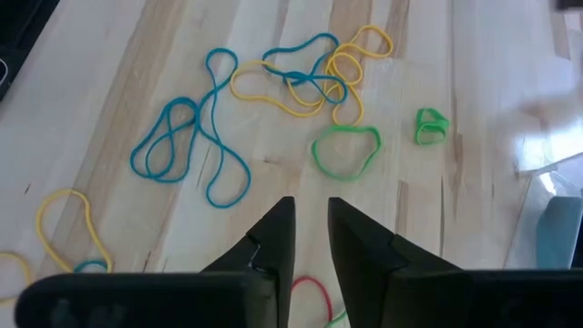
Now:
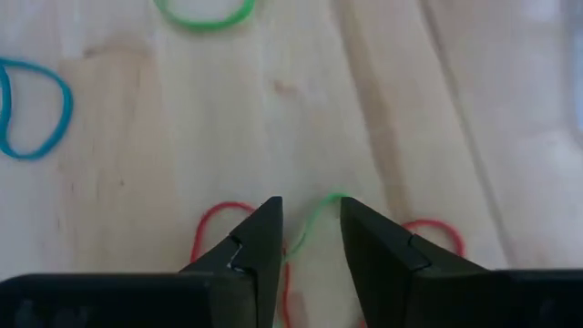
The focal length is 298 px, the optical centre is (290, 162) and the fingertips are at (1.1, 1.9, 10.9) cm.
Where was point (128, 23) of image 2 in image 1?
[293, 152]
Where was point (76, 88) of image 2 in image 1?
[254, 178]
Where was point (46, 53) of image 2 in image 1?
[245, 151]
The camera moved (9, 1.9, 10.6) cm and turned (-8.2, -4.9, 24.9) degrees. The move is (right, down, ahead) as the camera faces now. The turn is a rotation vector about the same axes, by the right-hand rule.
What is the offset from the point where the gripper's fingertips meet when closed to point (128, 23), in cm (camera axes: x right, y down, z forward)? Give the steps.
Same point in image 1: (293, 152)
Lens distortion: small
With the camera's turn undone = (293, 152) rotated by (8.2, 4.9, -24.9) degrees = (304, 104)
Disparity in x = 304 - 128 = 176 px
Pixels from centre = 304 - 290 = 14 px
Depth = (focal length * move right - pixels from centre * move ahead) / disparity = (298 * 9 - 14 * 10.6) / 176 = (2682 - 148.4) / 176 = 2533.6 / 176 = 14.4 cm
Right of the camera = (x - centre x) * depth / focal length = (128 - 290) * 14.4 / 298 = -7.8 cm
Down from the camera = (y - centre y) * depth / focal length = (23 - 162) * 14.4 / 298 = -6.7 cm
From the fingertips = (right, down, depth) - fingertips = (-7.8, -6.7, 14.4) - (1.1, 1.9, 10.9) = (-8.9, -8.6, 3.5) cm
Between the fingers? no
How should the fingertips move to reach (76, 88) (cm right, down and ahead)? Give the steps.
Same point in image 1: (254, 178)
Lens distortion: small
With the camera's turn undone = (254, 178) rotated by (8.2, 4.9, -24.9) degrees = (280, 145)
Disparity in x = 280 - 76 = 204 px
Pixels from centre = 280 - 290 = -10 px
Depth = (focal length * move right - pixels from centre * move ahead) / disparity = (298 * 9 - (-10) * 10.6) / 204 = (2682 - (-106)) / 204 = 2788 / 204 = 13.7 cm
Right of the camera = (x - centre x) * depth / focal length = (76 - 290) * 13.7 / 298 = -9.8 cm
Down from the camera = (y - centre y) * depth / focal length = (88 - 162) * 13.7 / 298 = -3.4 cm
From the fingertips = (right, down, depth) - fingertips = (-9.8, -3.4, 13.7) - (1.1, 1.9, 10.9) = (-10.9, -5.3, 2.8) cm
Between the fingers? no
